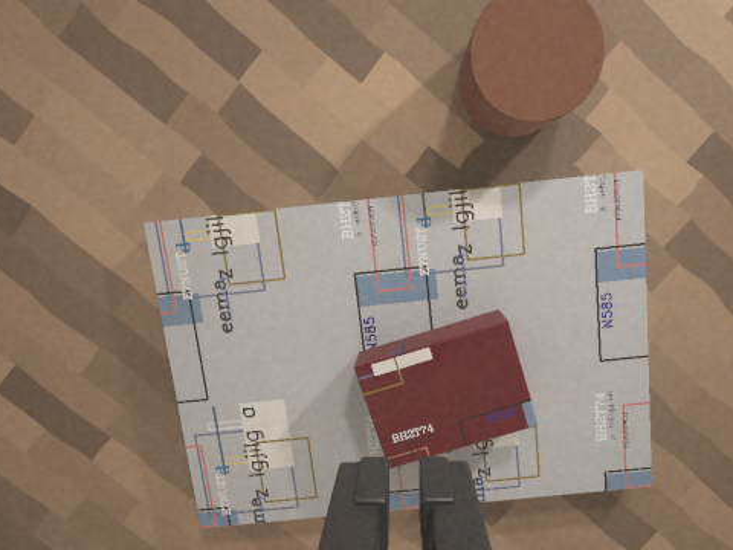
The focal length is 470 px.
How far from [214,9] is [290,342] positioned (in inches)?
6.50

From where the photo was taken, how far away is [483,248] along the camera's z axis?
8.82 inches

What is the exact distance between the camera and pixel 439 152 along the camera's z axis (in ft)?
0.770

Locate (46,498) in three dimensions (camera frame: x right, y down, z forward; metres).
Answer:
(-0.179, 0.126, 0.284)

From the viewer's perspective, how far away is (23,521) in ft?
0.943

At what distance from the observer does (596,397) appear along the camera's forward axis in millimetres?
230

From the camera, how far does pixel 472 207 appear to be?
0.727ft

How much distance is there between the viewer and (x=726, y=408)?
0.241 m

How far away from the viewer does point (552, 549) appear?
0.262m

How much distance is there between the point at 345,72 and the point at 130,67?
105mm

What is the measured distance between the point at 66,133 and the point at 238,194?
0.090 meters

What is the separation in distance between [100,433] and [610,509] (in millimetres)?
287

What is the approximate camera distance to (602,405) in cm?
23.1

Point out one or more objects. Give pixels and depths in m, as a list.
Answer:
- book [393, 278]: 0.230 m
- cylinder [530, 63]: 0.184 m
- box [445, 388]: 0.211 m

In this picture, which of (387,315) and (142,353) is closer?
(387,315)

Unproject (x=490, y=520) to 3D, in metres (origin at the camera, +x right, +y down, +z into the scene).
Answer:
(0.071, 0.139, 0.263)
